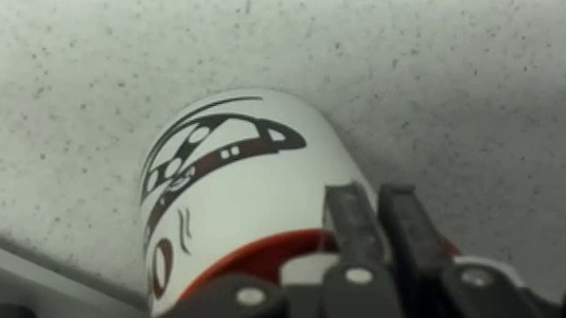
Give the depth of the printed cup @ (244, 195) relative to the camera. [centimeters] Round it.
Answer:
20 centimeters
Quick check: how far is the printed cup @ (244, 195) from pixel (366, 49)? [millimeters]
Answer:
104 millimeters
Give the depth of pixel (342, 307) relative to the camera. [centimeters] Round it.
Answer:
12 centimeters
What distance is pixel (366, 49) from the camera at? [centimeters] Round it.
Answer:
28 centimeters
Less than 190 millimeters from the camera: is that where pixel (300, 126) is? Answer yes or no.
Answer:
no
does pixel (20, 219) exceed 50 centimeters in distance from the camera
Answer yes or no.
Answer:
no
